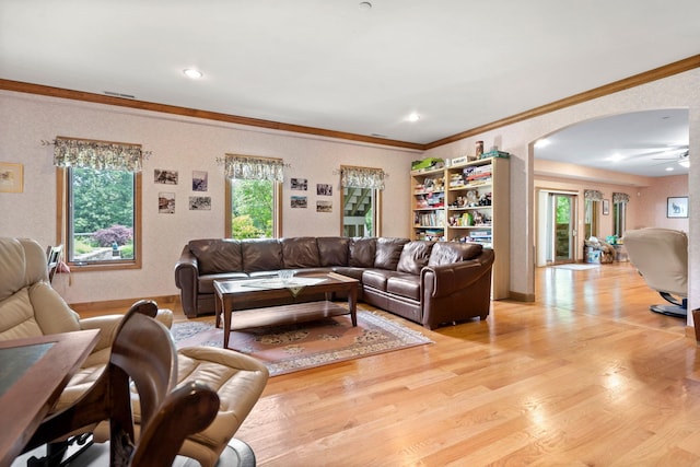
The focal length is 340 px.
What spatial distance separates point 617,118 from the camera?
15.4 feet

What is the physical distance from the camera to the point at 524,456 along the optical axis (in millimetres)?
1542

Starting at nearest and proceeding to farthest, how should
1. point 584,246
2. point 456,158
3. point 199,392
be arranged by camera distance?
point 199,392 → point 456,158 → point 584,246

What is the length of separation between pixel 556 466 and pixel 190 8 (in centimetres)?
345

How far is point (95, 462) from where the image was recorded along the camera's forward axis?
1545 mm

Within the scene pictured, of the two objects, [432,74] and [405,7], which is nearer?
[405,7]

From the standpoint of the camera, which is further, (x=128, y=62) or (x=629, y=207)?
(x=629, y=207)

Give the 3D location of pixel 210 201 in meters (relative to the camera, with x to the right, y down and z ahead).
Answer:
(-1.99, -0.45, 4.78)

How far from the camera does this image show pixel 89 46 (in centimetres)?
291

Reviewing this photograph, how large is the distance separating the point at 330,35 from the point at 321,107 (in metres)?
1.74

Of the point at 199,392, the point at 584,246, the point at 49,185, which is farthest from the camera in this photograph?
the point at 584,246

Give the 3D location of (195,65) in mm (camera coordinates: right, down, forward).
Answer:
(-1494, -1626, 3242)

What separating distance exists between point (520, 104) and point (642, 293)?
352 cm

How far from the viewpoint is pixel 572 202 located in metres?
9.05

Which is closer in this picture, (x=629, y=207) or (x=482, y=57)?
(x=482, y=57)

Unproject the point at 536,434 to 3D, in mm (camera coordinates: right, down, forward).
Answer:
(946, 1021, 1703)

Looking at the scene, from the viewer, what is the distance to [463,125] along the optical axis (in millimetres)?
5168

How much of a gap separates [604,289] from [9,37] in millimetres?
7863

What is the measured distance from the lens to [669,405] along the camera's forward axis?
1.97 meters

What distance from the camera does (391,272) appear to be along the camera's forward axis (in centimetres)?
441

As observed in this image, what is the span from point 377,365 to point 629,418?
149 centimetres

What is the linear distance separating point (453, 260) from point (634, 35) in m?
2.49

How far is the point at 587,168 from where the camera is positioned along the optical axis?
27.5 feet
